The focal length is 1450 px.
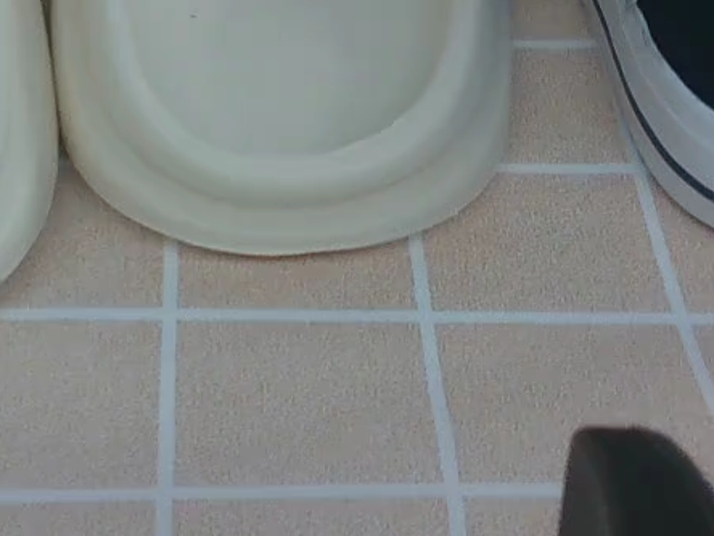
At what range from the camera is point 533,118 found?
32.9 cm

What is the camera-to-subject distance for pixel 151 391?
10.61 inches

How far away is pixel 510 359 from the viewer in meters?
0.282

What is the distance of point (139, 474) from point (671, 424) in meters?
0.097

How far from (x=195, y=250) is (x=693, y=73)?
0.347 feet

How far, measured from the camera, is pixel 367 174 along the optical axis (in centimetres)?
28.0

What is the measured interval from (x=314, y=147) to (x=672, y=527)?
0.197 m

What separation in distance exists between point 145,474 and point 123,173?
0.063 metres

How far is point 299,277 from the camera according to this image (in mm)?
292

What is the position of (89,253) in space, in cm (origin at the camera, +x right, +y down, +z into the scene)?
(-5.4, -0.3, 29.3)

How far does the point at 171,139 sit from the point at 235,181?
1.5 cm

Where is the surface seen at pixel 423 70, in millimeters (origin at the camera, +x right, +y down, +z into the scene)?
(14, -41, 300)

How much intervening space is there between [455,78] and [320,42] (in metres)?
0.036

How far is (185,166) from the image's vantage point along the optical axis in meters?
0.276

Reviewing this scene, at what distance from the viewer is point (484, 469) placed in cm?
26.4

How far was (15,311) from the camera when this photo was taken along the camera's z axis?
28.0cm

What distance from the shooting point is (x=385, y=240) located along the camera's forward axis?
29.7 cm

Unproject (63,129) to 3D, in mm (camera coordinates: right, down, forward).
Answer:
(-61, -29, 297)
